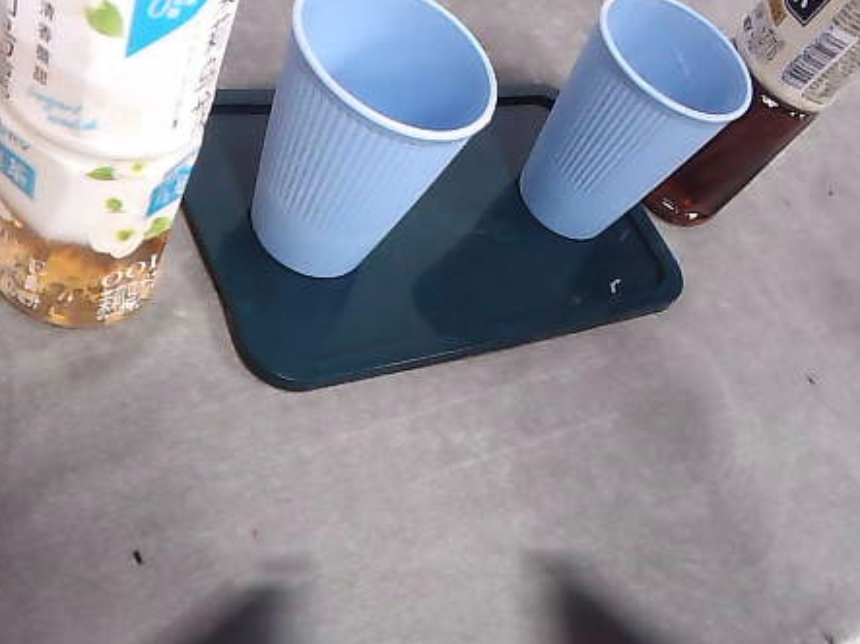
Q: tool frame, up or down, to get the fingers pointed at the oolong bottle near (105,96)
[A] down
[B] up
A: [B]
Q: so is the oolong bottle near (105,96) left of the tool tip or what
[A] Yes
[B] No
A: [A]
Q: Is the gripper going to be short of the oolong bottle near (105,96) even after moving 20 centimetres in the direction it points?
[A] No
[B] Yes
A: [A]
